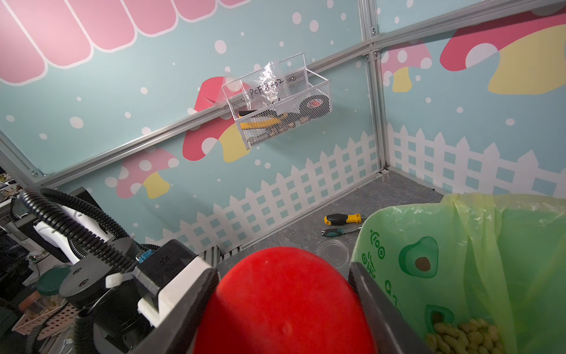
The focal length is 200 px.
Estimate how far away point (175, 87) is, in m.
0.541
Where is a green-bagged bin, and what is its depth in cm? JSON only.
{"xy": [464, 257], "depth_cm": 24.4}
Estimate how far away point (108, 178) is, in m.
0.566
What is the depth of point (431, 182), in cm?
64.9
